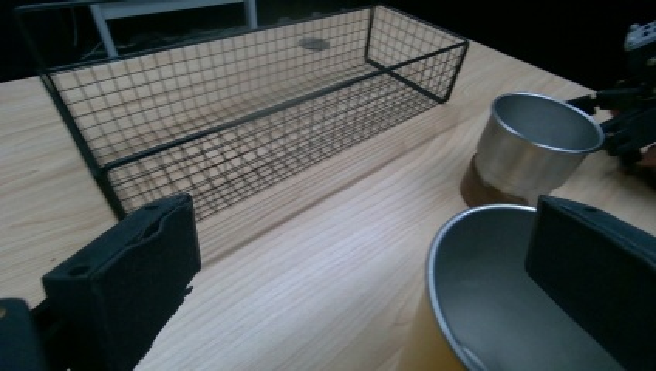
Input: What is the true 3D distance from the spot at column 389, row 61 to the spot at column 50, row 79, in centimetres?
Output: 39.9 cm
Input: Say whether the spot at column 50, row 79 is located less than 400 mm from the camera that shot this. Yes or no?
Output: yes
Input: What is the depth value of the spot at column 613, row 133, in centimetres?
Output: 29.6 cm
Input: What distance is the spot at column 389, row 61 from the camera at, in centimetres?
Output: 49.3 cm
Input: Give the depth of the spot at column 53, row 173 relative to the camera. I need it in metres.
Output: 0.284 m
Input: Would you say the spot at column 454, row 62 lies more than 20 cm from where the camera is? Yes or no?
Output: yes
